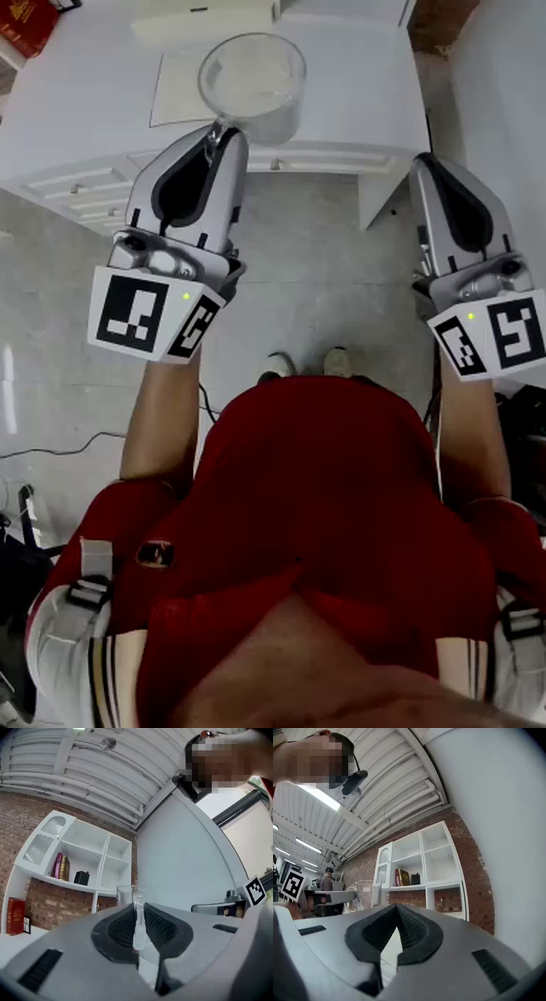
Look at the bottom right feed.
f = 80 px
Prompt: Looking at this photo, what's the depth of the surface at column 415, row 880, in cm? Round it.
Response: Somewhere near 80 cm.

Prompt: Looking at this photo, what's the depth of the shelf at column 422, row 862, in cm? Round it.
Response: Somewhere near 77 cm.

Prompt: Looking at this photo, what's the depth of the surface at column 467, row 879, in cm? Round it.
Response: Somewhere near 79 cm.

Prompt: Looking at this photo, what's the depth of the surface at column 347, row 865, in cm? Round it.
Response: Somewhere near 275 cm.

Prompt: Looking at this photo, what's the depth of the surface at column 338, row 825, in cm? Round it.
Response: Somewhere near 167 cm.

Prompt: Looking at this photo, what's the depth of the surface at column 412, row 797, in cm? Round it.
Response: Somewhere near 107 cm.

